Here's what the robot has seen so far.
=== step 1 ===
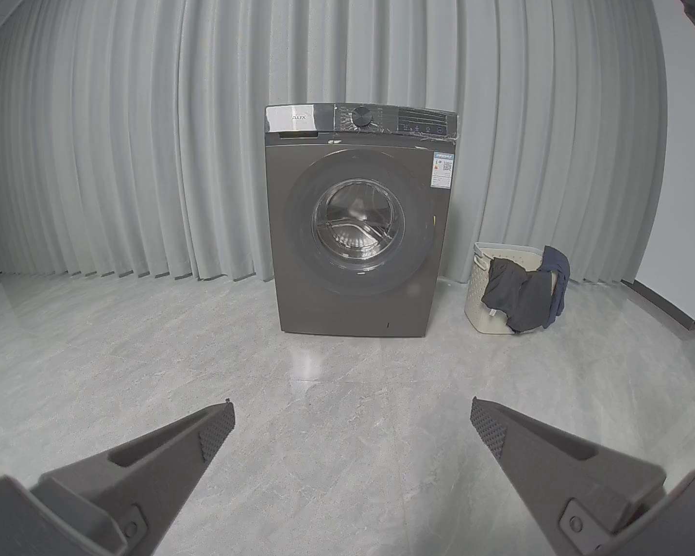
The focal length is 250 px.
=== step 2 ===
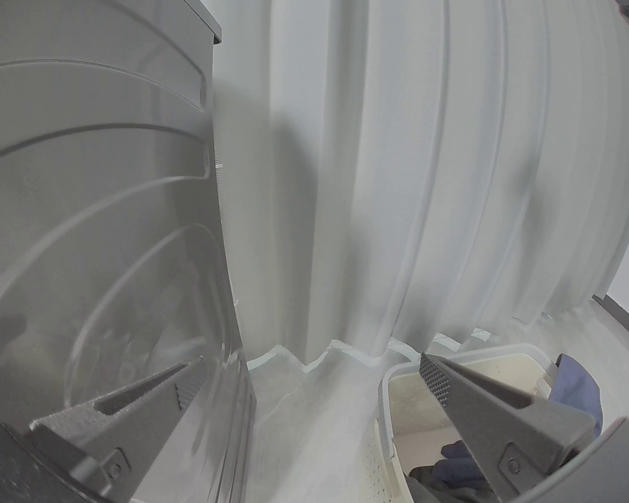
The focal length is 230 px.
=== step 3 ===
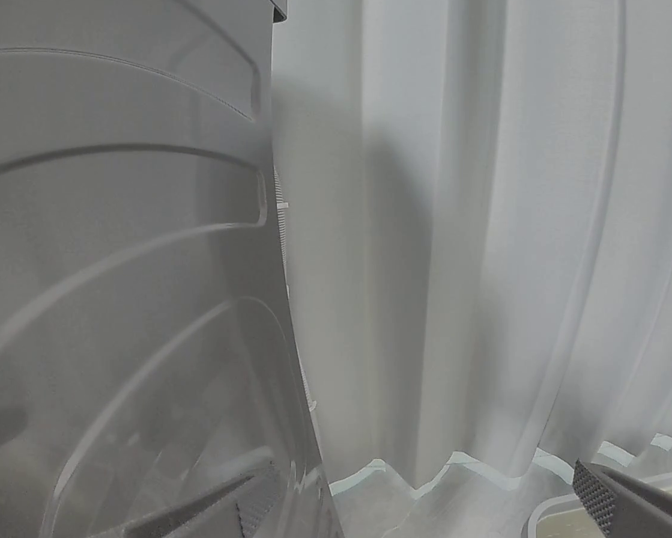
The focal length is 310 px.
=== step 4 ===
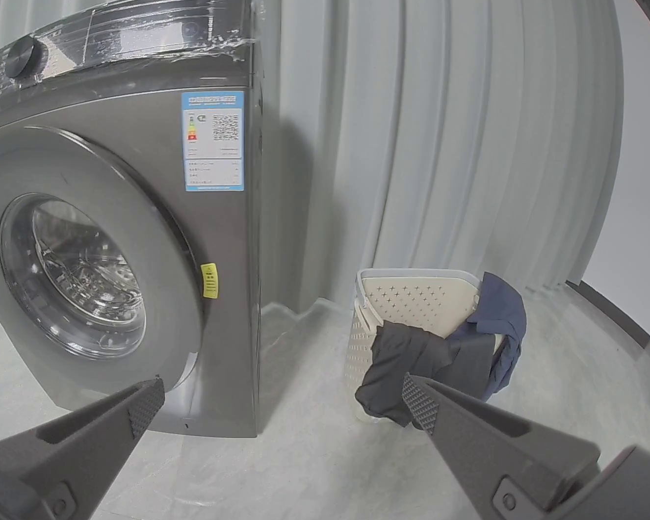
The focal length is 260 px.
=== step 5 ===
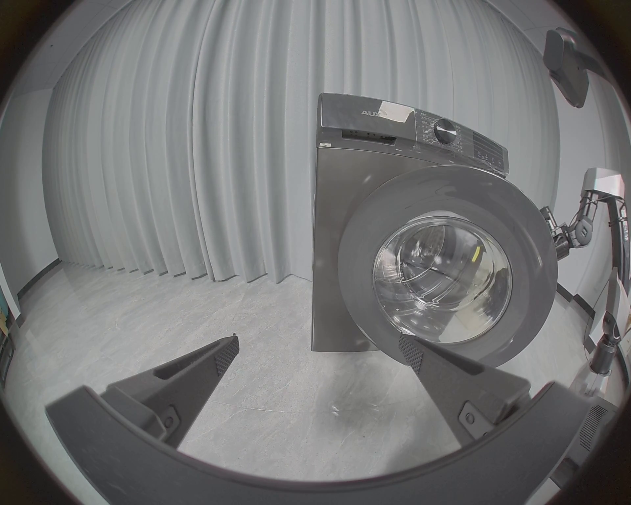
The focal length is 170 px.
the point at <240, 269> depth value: 105 cm.
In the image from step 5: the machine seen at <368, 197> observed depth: 35 cm.
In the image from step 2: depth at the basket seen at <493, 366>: 36 cm.
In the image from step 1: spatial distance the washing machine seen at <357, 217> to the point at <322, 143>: 26 cm.
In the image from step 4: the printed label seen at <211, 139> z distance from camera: 24 cm.
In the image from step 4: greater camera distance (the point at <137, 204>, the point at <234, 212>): The point at <234, 212>.
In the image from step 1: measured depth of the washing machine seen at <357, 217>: 81 cm.
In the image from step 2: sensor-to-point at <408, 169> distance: 46 cm.
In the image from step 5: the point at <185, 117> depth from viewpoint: 61 cm.
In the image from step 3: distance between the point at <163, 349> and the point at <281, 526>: 22 cm.
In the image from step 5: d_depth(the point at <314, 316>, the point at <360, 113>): 25 cm.
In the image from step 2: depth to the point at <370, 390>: 63 cm.
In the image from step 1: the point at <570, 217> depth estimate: 132 cm.
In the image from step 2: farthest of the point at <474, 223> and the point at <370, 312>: The point at <370, 312>.
